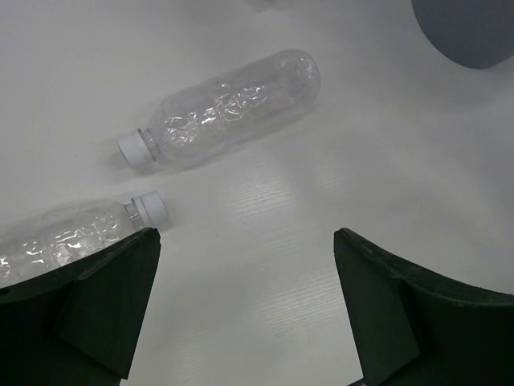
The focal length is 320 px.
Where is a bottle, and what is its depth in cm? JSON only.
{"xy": [211, 116], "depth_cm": 27.8}
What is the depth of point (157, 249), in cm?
14.8
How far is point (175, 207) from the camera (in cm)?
31.3
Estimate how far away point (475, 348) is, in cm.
5.7
